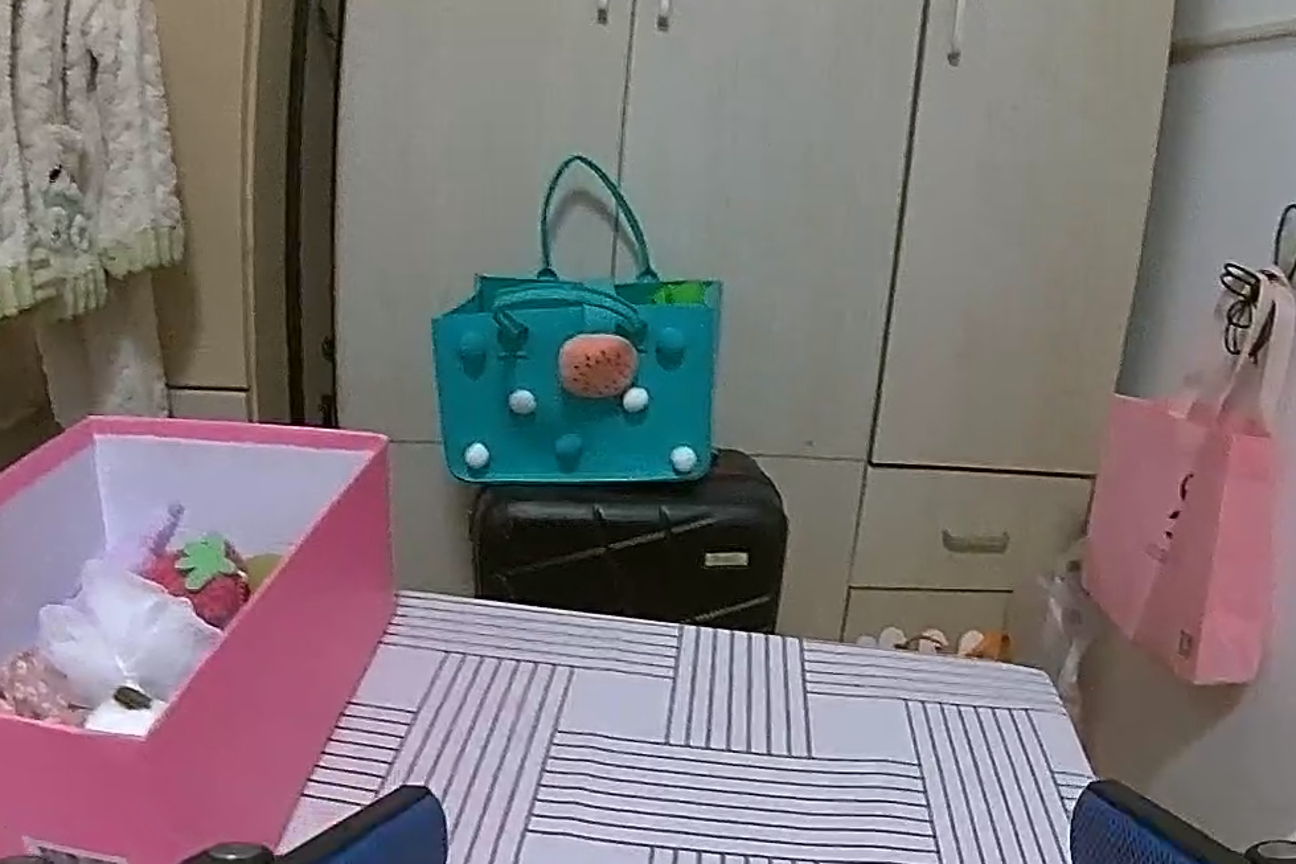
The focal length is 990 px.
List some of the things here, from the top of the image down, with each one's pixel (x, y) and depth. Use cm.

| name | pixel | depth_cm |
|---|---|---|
| teal felt handbag | [541, 377] | 100.9 |
| black suitcase | [712, 549] | 108.8 |
| red strawberry plush toy | [208, 572] | 44.8 |
| white plastic bag | [1057, 619] | 131.6 |
| white plastic bag | [121, 629] | 36.5 |

